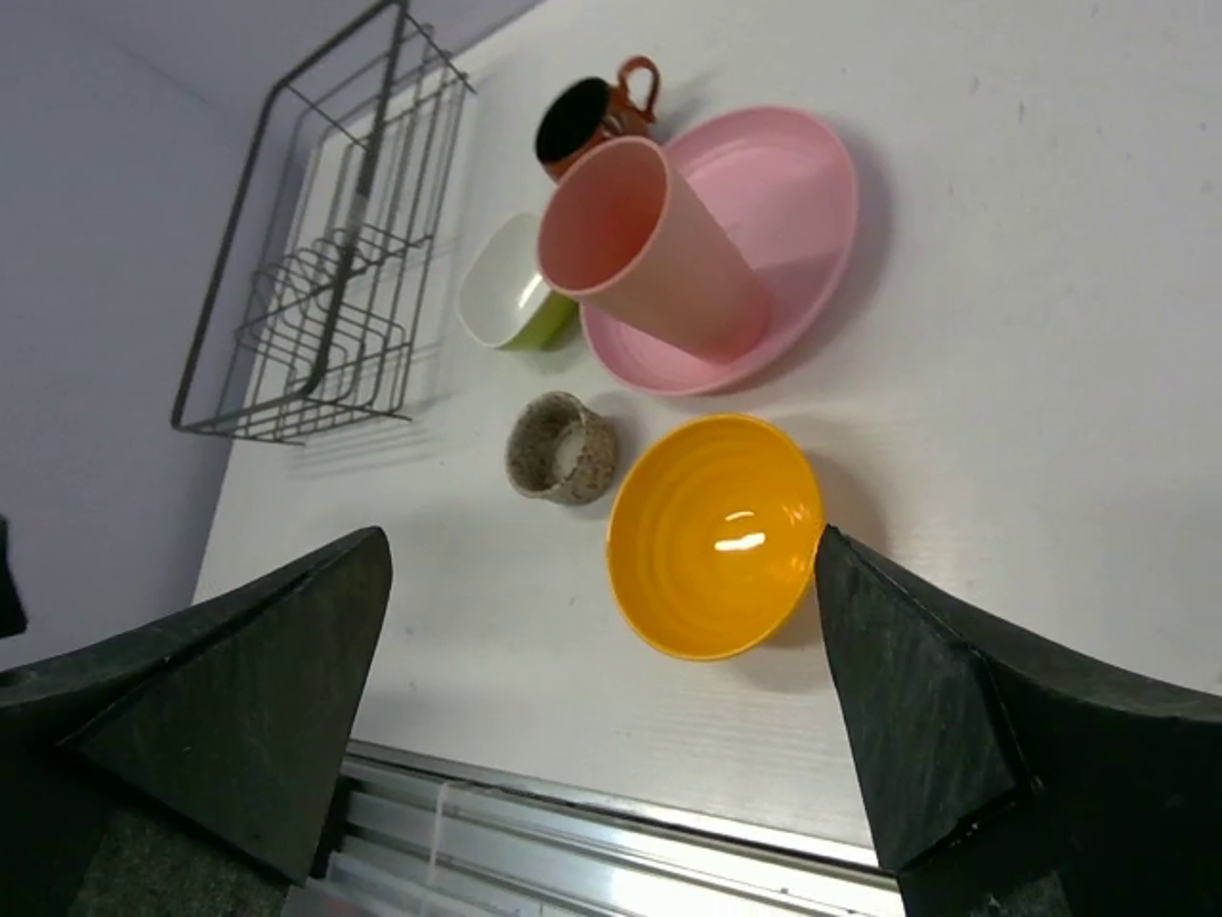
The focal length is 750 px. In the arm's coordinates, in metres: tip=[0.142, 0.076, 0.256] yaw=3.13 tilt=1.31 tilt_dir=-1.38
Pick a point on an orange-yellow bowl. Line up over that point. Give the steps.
Orange-yellow bowl: pixel (715, 530)
Where the gripper would land: (967, 657)
Offset right in the image: about -0.120 m
Offset up in the image: about 0.077 m
Image right, in the arm's axes = (cos(yaw), sin(yaw)) = (cos(3.13), sin(3.13)) = (-1.000, 0.012)
Image up, in the arm's axes = (-sin(yaw), cos(yaw)) = (-0.012, -1.000)
Move = offset right * image right + offset up * image up = -0.120 * (-1.000, 0.012) + 0.077 * (-0.012, -1.000) = (0.119, -0.078) m
Goal = tip + move = (0.142, 0.076) + (0.119, -0.078) = (0.261, -0.002) m
Length of the move = sqrt(0.119^2 + (-0.078)^2) = 0.142 m
Lined up before moving (within 0.02 m)? 0.142 >= 0.02, so no
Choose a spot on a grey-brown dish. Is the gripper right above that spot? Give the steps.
Grey-brown dish: pixel (545, 447)
Where the gripper would land: (967, 657)
Offset right in the image: about -0.253 m
Offset up in the image: about 0.157 m
Image right, in the arm's axes = (cos(yaw), sin(yaw)) = (cos(3.13), sin(3.13)) = (-1.000, 0.012)
Image up, in the arm's axes = (-sin(yaw), cos(yaw)) = (-0.012, -1.000)
Move = offset right * image right + offset up * image up = -0.253 * (-1.000, 0.012) + 0.157 * (-0.012, -1.000) = (0.251, -0.160) m
Goal = tip + move = (0.142, 0.076) + (0.251, -0.160) = (0.393, -0.084) m
Length of the move = sqrt(0.251^2 + (-0.160)^2) = 0.298 m
Lined up (within 0.02 m)? 0.298 >= 0.02, so no
